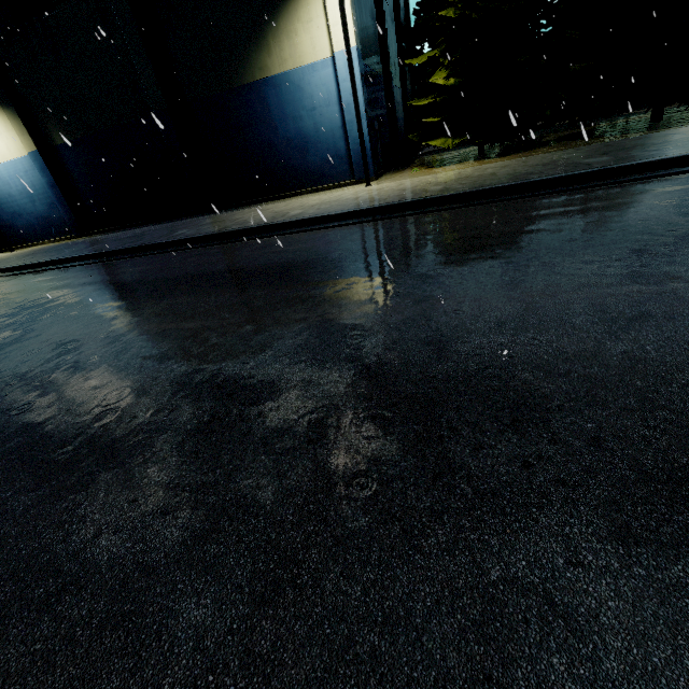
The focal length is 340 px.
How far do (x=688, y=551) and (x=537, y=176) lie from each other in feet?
29.4

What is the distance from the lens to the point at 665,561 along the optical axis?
1.41 metres

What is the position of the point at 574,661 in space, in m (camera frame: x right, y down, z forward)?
(0.81, 1.12, 1.21)

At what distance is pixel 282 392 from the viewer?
118 inches

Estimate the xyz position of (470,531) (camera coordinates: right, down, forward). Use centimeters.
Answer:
(61, 91, 167)

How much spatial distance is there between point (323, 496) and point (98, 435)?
2236mm

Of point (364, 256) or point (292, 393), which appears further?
point (364, 256)

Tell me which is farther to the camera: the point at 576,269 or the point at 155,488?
the point at 576,269

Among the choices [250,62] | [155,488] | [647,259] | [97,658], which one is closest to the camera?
[97,658]

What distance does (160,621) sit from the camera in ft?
5.23

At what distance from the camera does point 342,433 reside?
2.42 metres

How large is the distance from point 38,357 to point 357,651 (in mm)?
5801

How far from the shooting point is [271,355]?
11.9ft

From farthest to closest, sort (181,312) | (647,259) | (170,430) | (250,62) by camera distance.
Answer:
1. (250,62)
2. (181,312)
3. (647,259)
4. (170,430)

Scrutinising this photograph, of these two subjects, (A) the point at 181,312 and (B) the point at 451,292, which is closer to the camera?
(B) the point at 451,292

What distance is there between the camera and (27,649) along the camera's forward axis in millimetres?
1602

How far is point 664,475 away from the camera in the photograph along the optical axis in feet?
5.64

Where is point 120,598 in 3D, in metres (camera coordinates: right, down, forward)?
(-1.12, 1.27, 1.72)

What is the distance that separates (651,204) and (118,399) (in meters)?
7.97

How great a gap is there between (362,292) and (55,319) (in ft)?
20.0

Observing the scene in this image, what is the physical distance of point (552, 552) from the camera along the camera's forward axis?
1.52 meters

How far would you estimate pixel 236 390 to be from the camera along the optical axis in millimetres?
3174

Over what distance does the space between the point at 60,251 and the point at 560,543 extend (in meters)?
20.2
